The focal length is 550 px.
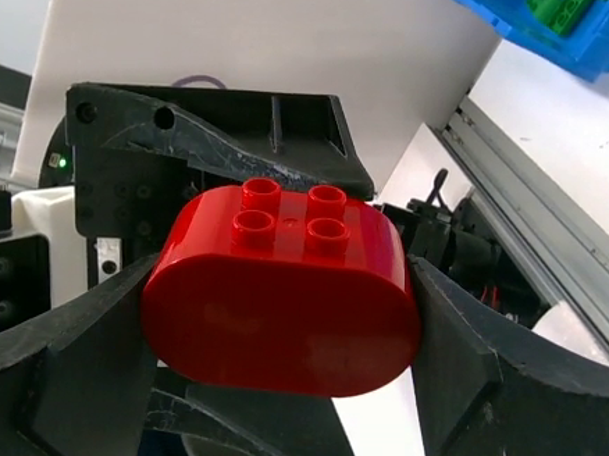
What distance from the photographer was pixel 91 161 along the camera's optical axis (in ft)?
0.686

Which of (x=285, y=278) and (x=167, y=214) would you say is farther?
(x=167, y=214)

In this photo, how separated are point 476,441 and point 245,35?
70.2 cm

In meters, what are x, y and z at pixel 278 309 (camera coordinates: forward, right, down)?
(0.118, -0.006, 0.017)

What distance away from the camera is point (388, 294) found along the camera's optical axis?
0.116 meters

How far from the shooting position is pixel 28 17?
6.451 feet

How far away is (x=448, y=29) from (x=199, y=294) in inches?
28.41

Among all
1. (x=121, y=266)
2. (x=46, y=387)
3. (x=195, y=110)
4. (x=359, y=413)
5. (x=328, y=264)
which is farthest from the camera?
(x=359, y=413)

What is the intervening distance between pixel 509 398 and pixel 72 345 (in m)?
0.066

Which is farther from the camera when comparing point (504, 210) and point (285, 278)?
point (504, 210)

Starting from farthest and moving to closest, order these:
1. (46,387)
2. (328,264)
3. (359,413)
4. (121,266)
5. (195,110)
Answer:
(359,413)
(121,266)
(195,110)
(328,264)
(46,387)

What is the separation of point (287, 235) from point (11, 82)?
42.87 inches

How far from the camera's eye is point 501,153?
0.653 m

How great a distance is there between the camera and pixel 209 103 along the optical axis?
0.202 meters

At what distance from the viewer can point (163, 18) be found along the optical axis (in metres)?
0.692

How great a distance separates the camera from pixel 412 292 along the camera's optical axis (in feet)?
0.405

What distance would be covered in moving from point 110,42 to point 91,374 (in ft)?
2.288

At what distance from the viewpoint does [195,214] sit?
0.133 meters

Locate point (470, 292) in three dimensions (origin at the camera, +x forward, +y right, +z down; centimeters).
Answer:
(58.7, 17.8, 6.9)

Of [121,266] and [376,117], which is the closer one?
[121,266]

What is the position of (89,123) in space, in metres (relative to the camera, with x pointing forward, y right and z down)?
(0.196, -0.078, -0.038)

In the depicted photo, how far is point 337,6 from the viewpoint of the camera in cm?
70.8

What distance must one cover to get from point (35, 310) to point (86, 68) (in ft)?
1.880
